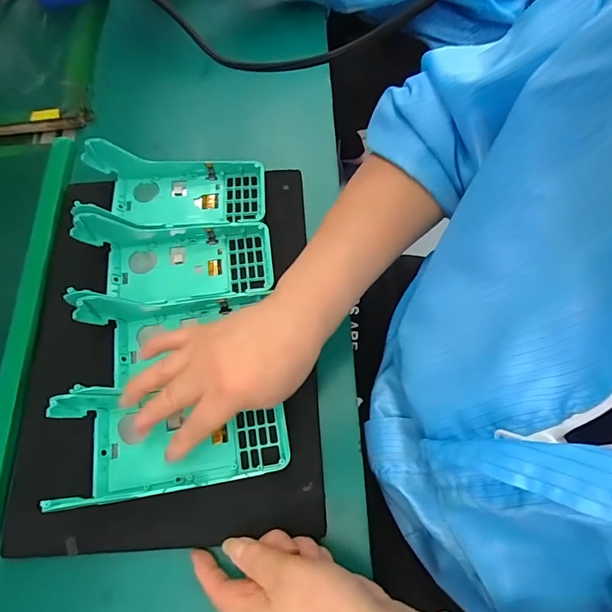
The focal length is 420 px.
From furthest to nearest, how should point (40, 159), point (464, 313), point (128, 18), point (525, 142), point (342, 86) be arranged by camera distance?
1. point (342, 86)
2. point (128, 18)
3. point (40, 159)
4. point (464, 313)
5. point (525, 142)

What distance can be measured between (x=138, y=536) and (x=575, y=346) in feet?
1.072

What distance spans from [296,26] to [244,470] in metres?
0.673

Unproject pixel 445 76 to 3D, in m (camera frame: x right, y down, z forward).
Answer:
(0.095, -0.156, 0.287)

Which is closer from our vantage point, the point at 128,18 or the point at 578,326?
the point at 578,326

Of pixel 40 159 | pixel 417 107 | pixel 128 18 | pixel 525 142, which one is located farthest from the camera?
pixel 128 18

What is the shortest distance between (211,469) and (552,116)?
32.2cm

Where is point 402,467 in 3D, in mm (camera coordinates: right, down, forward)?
(81, 135, 353)

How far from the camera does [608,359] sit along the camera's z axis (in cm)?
17.3

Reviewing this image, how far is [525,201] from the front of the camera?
227mm

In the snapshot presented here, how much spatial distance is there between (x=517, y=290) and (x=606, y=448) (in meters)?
0.099

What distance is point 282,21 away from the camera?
66.0 centimetres

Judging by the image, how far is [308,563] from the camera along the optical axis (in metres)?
0.268

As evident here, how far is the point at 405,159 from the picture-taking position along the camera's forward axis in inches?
11.98

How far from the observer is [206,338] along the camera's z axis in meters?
0.308

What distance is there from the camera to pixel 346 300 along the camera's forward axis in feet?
1.016

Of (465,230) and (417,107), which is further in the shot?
(417,107)

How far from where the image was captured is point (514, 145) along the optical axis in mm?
223

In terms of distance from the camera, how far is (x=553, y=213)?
0.218 m

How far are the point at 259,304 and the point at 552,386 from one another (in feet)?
0.636

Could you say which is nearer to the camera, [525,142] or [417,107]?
[525,142]

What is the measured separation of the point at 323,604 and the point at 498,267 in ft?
0.725

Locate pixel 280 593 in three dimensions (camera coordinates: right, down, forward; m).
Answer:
(-0.016, 0.176, 0.258)
